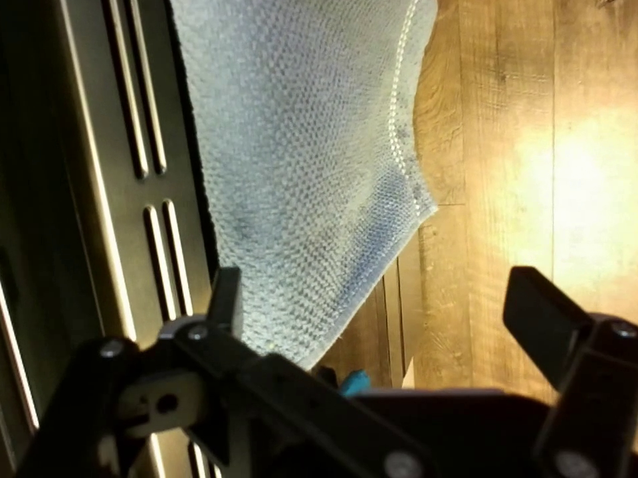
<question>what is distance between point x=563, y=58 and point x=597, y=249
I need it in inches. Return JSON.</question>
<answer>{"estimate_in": 13}</answer>
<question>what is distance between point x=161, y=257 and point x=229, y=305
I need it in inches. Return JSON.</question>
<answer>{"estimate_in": 4}</answer>
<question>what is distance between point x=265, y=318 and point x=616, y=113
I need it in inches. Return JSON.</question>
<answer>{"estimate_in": 34}</answer>
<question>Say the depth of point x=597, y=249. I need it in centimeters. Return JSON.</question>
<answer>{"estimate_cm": 91}</answer>
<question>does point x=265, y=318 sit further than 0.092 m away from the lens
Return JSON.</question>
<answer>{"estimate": true}</answer>
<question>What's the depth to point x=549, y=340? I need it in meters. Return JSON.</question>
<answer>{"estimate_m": 0.14}</answer>
